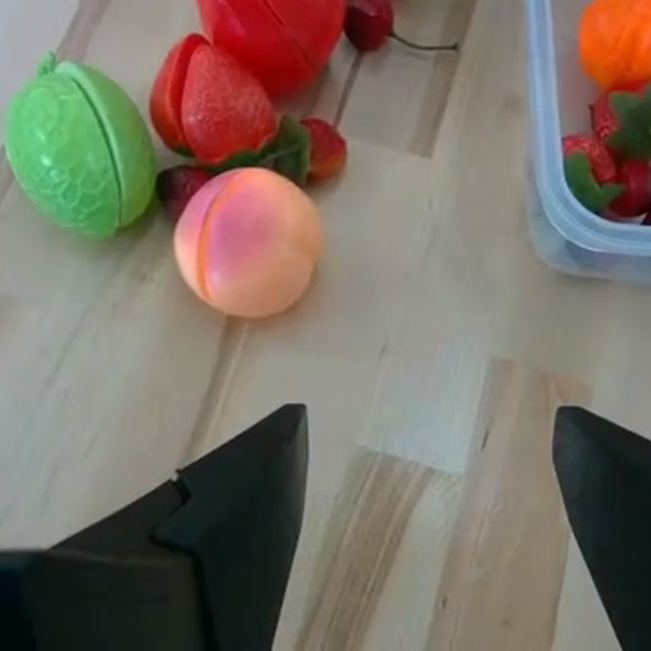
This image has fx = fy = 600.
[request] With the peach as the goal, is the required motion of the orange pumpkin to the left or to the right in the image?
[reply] Left.
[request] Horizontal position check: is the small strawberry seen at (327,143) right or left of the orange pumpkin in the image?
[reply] Left.
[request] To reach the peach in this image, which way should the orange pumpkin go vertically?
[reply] Down.
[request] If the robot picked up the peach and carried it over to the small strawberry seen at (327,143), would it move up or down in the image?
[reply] Up.
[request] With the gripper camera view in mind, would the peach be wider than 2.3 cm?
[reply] Yes.
